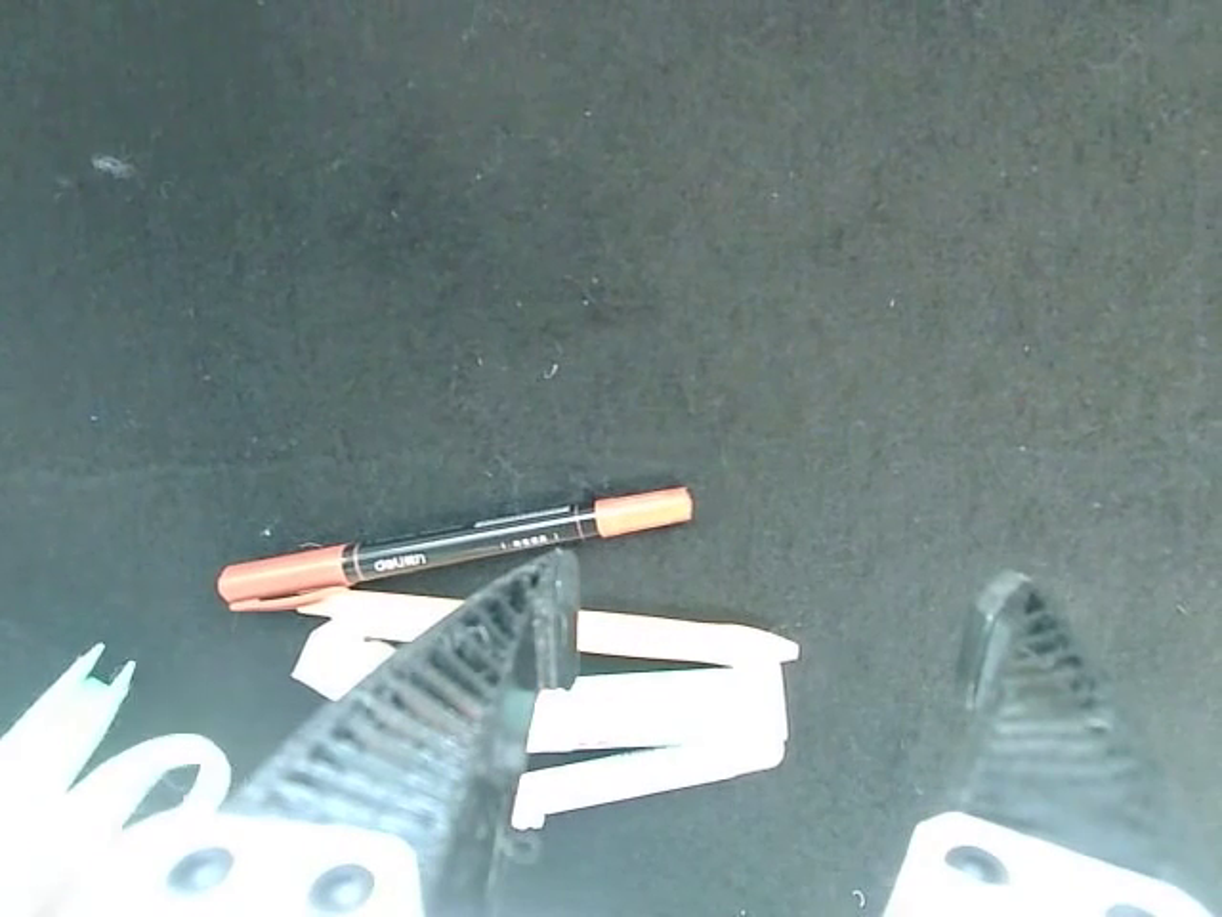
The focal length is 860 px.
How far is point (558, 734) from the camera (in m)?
0.256
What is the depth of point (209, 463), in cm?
26.3
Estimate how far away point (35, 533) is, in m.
0.275
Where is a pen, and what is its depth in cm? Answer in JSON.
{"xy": [291, 581], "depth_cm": 25.2}
